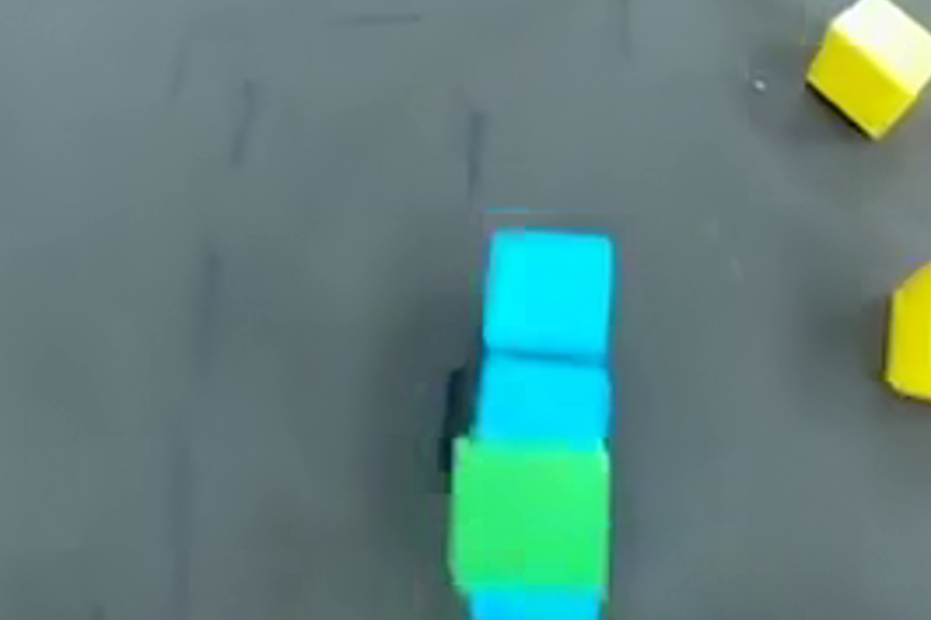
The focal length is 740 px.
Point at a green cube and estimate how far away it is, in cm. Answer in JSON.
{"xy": [530, 523], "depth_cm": 14.5}
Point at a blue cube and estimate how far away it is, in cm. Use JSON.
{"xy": [551, 278], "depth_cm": 18.4}
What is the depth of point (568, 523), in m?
0.145
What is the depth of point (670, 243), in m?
0.217
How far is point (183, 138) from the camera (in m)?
0.230
